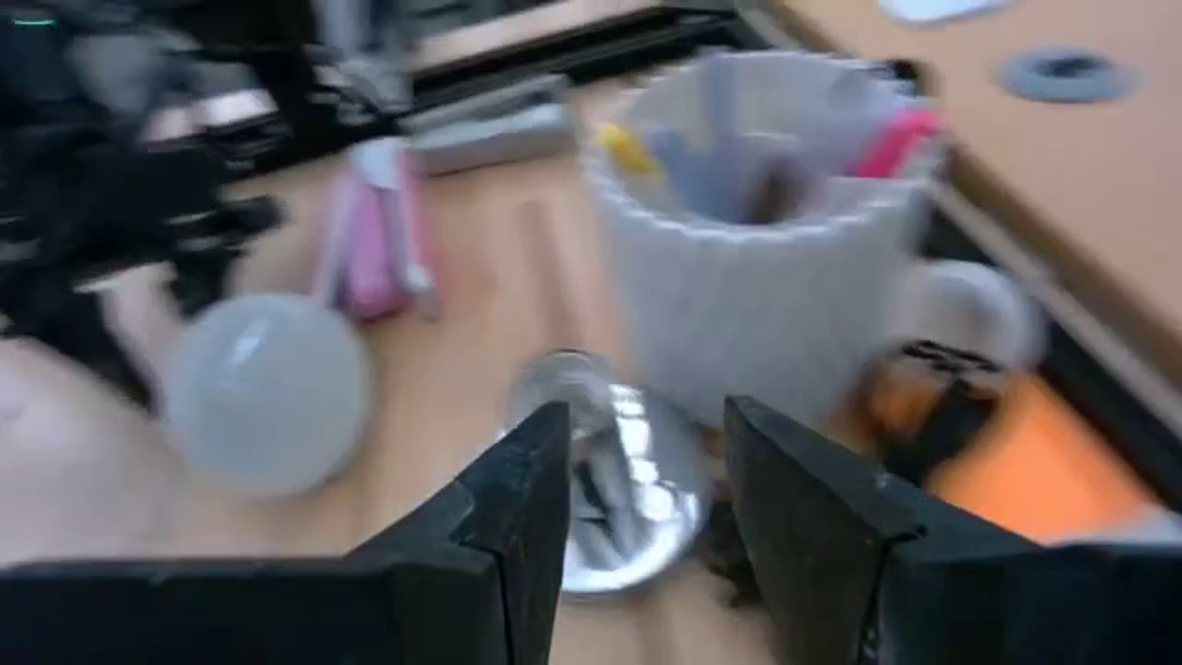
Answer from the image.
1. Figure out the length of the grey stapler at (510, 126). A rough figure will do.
From one end to the other, the grey stapler at (510, 126) is roughly 11 centimeters.
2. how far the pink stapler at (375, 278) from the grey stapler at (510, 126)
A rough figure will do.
distance from the pink stapler at (375, 278) to the grey stapler at (510, 126) is roughly 16 centimeters
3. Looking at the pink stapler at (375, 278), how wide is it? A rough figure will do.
To grasp the pink stapler at (375, 278), the gripper must open about 6 centimeters.
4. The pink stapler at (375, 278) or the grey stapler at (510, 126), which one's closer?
Of the grey stapler at (510, 126) and the pink stapler at (375, 278), the shallower in depth is the pink stapler.
